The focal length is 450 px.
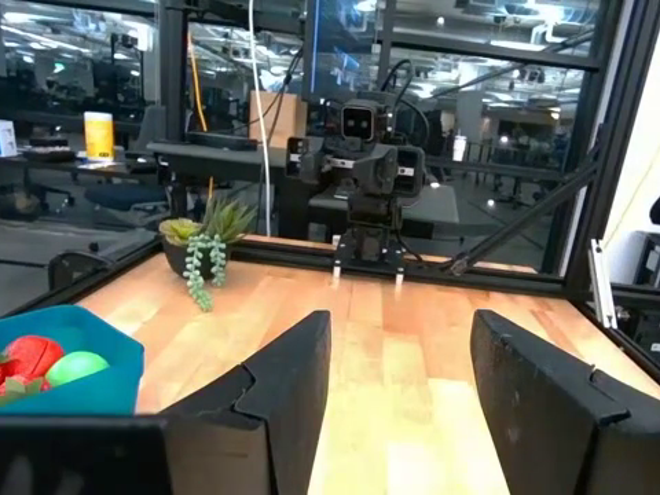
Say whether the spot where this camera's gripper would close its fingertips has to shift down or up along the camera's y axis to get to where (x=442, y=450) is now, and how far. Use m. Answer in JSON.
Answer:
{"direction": "down", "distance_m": 0.147}

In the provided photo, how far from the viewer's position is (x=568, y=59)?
322.9 centimetres

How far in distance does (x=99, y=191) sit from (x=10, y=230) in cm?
83.9

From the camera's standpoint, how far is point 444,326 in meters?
0.59

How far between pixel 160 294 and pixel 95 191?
2937mm

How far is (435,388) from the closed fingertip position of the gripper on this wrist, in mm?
370

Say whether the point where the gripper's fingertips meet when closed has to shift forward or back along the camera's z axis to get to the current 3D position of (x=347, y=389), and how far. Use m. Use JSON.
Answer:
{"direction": "forward", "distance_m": 0.324}

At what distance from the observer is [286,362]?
0.247 ft

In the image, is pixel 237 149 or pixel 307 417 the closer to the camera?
pixel 307 417

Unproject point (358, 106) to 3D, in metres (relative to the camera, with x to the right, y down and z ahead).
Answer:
(0.038, -0.186, 0.590)

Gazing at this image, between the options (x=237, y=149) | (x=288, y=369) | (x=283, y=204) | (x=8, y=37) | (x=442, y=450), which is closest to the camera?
(x=288, y=369)

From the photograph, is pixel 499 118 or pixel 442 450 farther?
pixel 499 118

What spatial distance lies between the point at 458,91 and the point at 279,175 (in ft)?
8.94

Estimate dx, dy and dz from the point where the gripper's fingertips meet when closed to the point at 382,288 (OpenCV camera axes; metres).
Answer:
(0.068, 0.045, 0.603)

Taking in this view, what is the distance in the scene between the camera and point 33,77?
10.662 feet

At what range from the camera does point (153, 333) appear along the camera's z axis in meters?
0.51

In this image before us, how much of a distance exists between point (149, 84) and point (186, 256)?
3125mm

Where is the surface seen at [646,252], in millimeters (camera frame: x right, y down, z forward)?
(2208, 33, 2926)

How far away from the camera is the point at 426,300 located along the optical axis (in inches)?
26.58

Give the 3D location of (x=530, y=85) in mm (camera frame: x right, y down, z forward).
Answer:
(1532, -1235, 3297)

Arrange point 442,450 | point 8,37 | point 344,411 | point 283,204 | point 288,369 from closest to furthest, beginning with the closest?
1. point 288,369
2. point 442,450
3. point 344,411
4. point 283,204
5. point 8,37

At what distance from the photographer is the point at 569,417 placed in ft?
0.20

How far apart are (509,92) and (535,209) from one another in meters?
3.01

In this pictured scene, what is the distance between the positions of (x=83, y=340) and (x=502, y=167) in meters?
3.49

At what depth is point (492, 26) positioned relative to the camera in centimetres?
328.3

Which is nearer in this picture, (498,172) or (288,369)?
(288,369)

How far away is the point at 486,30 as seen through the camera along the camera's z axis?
3292mm
